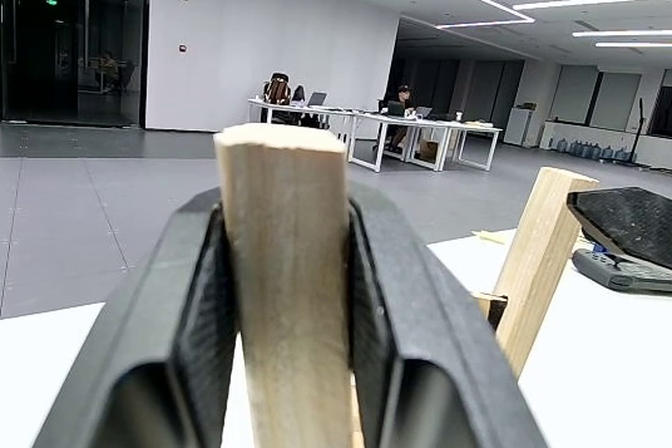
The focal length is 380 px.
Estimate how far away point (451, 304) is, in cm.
6.1
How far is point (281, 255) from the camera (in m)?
0.074
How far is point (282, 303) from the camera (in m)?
0.077
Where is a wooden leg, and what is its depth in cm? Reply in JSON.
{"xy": [283, 177], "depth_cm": 7.1}
